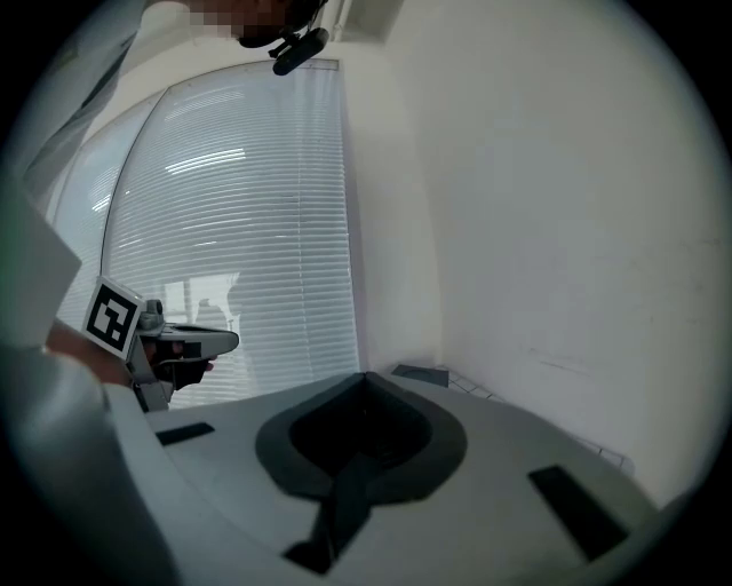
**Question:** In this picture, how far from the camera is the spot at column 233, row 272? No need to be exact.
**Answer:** About 0.44 metres from the camera.

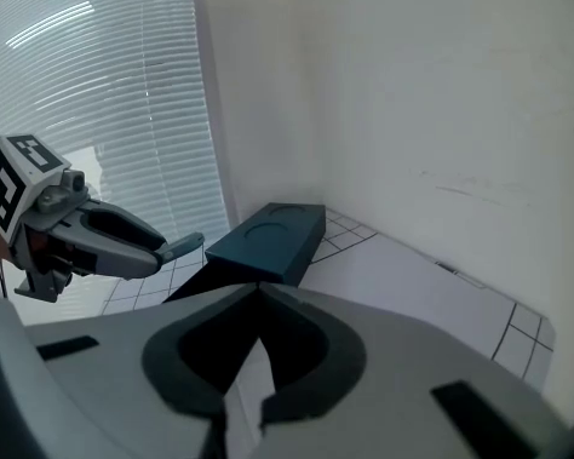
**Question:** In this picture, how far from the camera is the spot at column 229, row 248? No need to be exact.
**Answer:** About 0.30 metres from the camera.

